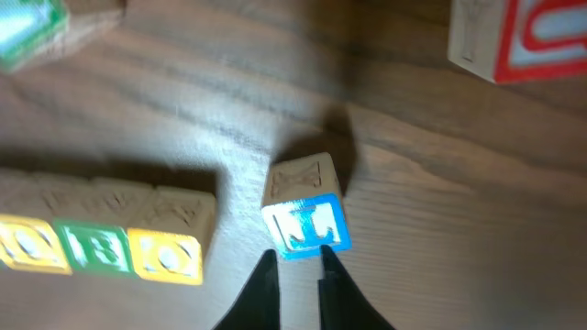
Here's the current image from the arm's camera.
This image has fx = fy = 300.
<question>What's the camera's distance to the green block at column 94, row 243 (m)?</question>
<answer>0.125 m</answer>
<question>Let's figure out how wide the cube at column 303, row 211 is. Measure in m.</question>
<answer>0.031 m</answer>
<question>Tell me the distance from the viewpoint to the cube at column 303, row 211. Measure in m.</question>
<answer>0.114 m</answer>
